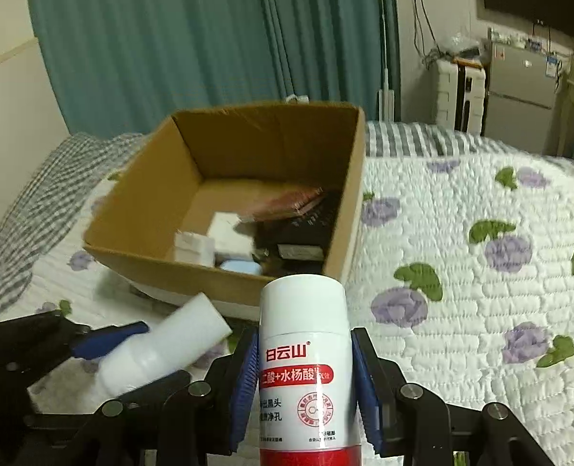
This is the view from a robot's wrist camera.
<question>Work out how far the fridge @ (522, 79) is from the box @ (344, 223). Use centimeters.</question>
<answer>162.9 cm</answer>
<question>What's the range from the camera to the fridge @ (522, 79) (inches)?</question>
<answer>39.6 in</answer>
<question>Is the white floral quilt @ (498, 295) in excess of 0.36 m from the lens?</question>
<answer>no</answer>
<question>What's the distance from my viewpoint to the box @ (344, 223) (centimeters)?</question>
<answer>19.3 cm</answer>
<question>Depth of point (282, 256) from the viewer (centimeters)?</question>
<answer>20.3 cm</answer>
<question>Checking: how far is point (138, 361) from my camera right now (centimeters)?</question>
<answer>15.3 cm</answer>
